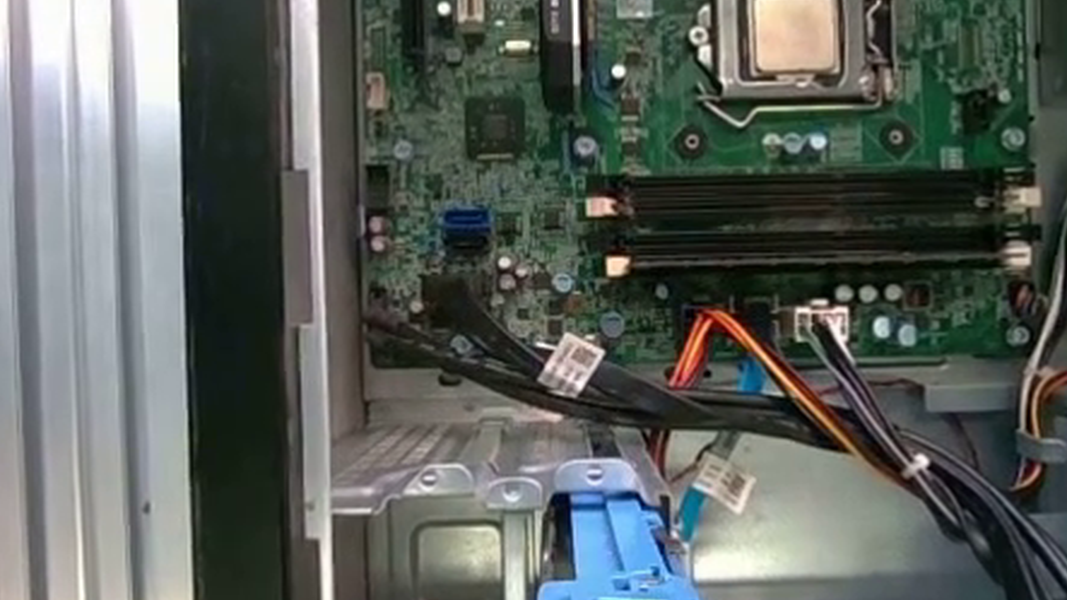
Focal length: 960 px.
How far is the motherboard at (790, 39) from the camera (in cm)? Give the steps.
True span ≈ 24.2 cm
Edges: (362, 39), (1027, 39)
Span in pixels = 1027 − 362 = 665 px
Depth = focal length × true span / span in pixels = 960 × 24.2 / 665 = 34.9 cm
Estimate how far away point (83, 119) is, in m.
0.36
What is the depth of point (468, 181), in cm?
34.3
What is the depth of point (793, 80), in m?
0.34
